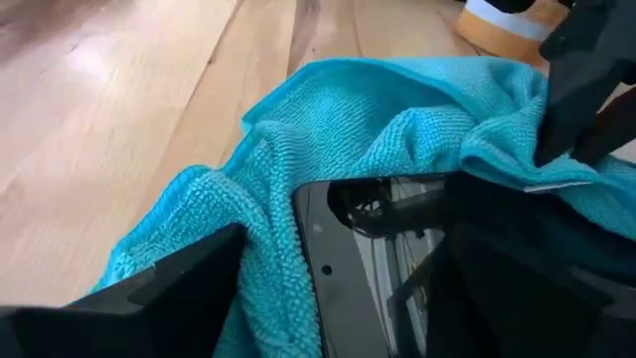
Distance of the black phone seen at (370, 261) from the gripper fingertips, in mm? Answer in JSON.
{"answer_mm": 12}
